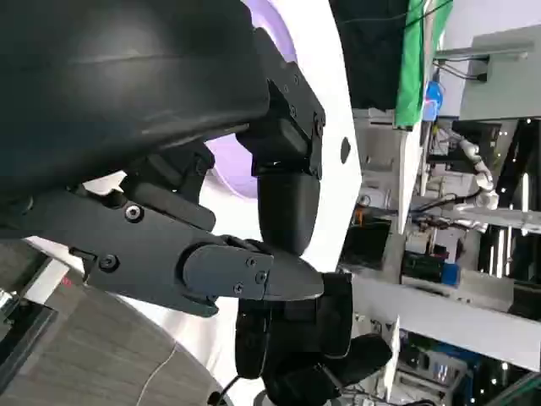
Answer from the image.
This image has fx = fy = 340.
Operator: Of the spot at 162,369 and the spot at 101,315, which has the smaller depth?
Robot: The spot at 101,315.
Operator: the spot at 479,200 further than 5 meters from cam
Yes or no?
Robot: No.
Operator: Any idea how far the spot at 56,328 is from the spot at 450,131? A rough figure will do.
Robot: About 3.0 meters.
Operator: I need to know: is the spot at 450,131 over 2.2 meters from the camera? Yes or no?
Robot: Yes.
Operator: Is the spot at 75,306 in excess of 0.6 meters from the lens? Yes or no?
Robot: Yes.
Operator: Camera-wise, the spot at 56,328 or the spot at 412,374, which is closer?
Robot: The spot at 56,328.
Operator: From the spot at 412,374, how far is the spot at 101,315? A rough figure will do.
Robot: About 4.3 meters.
